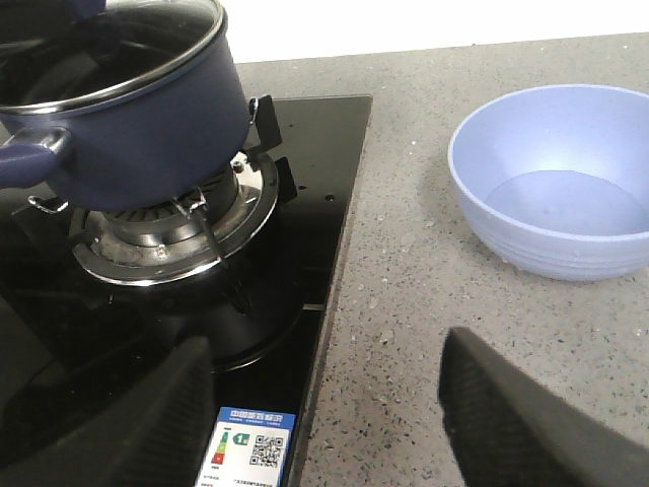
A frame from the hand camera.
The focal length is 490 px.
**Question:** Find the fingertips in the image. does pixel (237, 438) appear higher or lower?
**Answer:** lower

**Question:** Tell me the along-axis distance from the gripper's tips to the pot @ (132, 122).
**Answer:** 0.196 metres

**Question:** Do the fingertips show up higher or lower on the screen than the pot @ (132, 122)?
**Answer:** lower

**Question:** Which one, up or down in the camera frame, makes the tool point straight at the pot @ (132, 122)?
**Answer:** up

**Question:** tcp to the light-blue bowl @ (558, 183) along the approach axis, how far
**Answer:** 0.261 metres

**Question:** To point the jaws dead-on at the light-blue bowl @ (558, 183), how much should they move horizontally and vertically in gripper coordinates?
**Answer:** 0.175 metres right / 0.025 metres down

